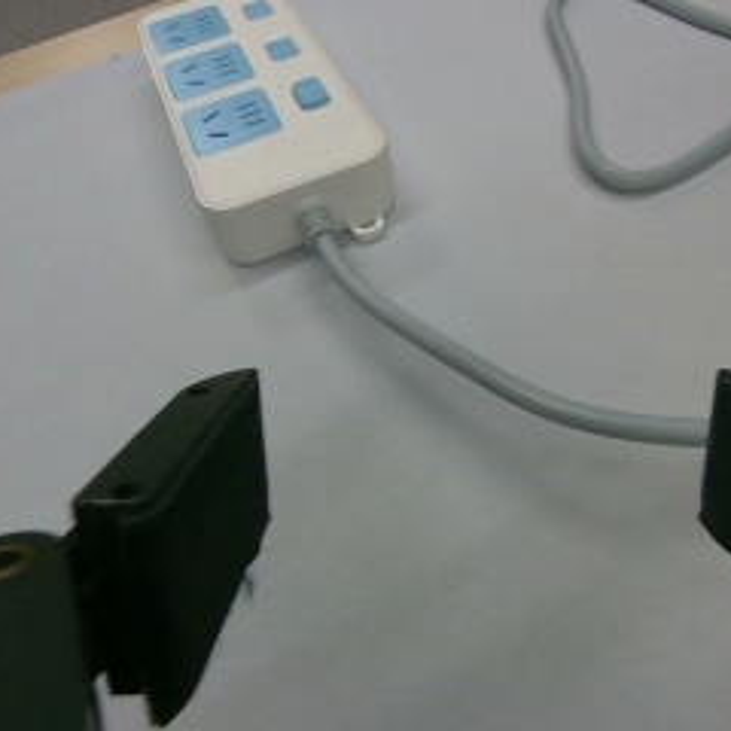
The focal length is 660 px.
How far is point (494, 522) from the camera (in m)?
0.182
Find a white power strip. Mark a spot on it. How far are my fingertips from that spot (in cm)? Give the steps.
Where the fingertips would meet: pixel (491, 410), depth ≈ 11.4 cm
White power strip: pixel (281, 141), depth ≈ 24.3 cm
Forward = object depth - fingertip depth = 24.3 - 11.4 = 12.9 cm
Right of the fingertips ≈ -6.6 cm
Down from the fingertips ≈ -9.0 cm
Distance = √(forward² + right² + down²) = √(12.9² + (-6.6)² + (-9.0)²) = 17.1 cm
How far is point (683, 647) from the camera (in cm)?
16.0
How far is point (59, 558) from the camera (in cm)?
6.5
